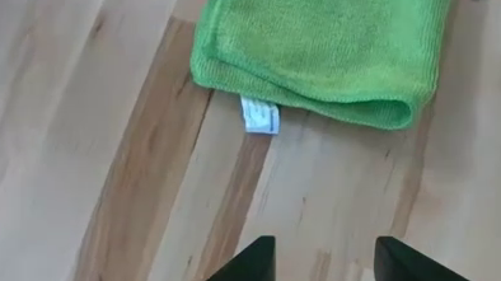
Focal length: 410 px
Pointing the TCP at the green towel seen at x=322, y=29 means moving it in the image up.
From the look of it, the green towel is 27 centimetres from the camera.
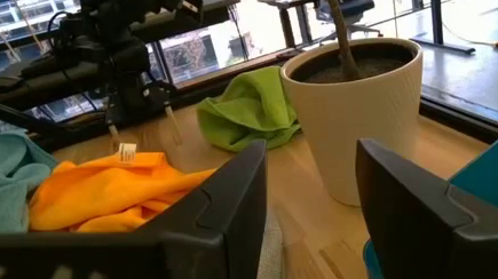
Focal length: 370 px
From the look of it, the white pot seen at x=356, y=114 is 31 centimetres from the camera.
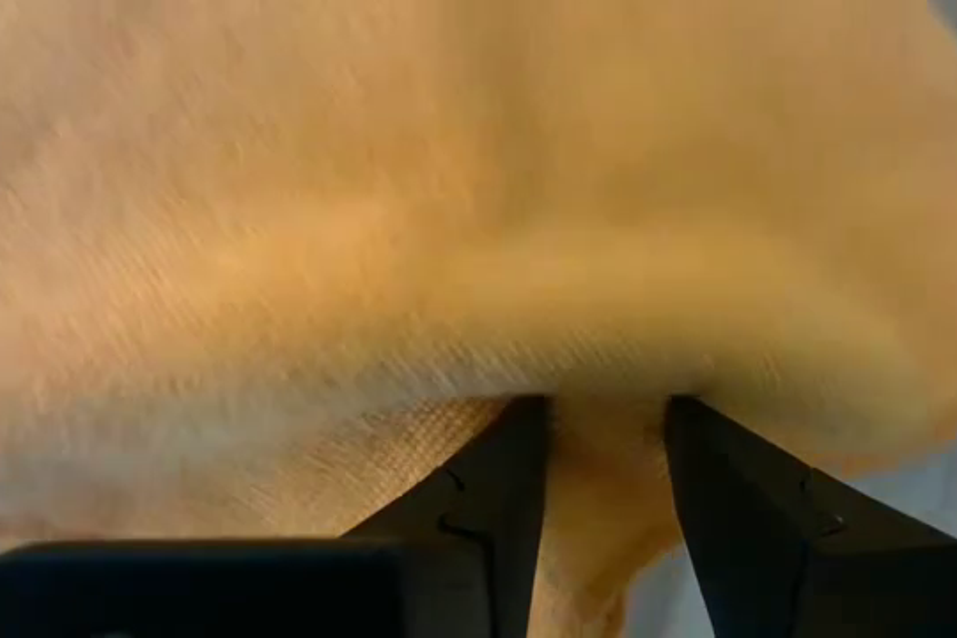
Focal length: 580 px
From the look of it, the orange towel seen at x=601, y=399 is 10 centimetres from the camera.
